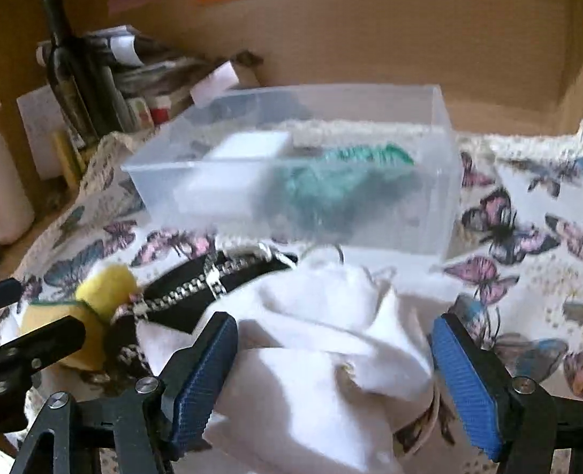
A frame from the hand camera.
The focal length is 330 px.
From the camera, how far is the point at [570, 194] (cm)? 22.0
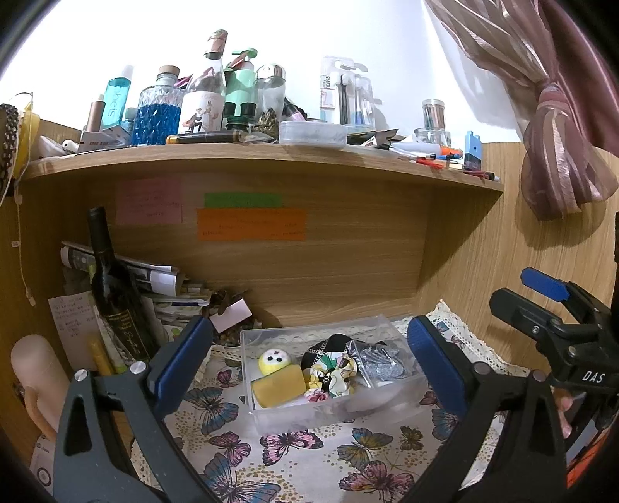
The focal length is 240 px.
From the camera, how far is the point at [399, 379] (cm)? 26.3
